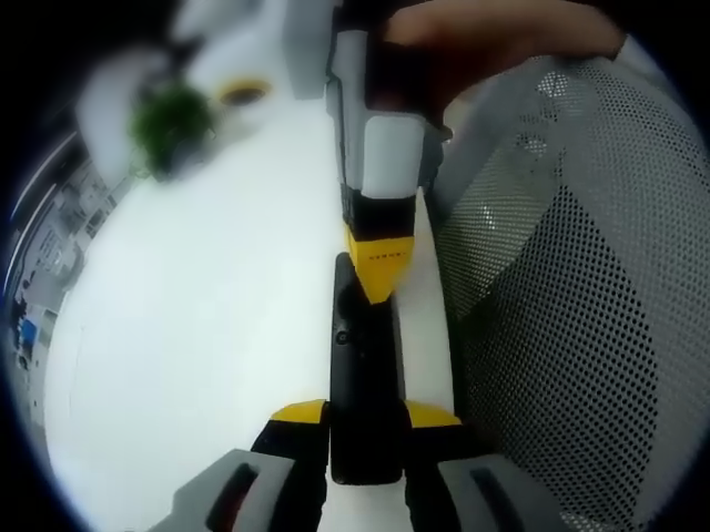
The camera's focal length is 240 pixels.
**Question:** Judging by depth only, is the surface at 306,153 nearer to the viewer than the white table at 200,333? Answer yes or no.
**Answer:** no

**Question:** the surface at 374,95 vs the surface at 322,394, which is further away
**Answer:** the surface at 322,394

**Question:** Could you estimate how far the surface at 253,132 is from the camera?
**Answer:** 455 mm

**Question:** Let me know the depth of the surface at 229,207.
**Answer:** 259 mm

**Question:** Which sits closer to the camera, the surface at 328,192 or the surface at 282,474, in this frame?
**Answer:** the surface at 282,474

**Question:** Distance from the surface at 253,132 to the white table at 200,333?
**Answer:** 538 mm

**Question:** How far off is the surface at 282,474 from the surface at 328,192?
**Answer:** 253 mm

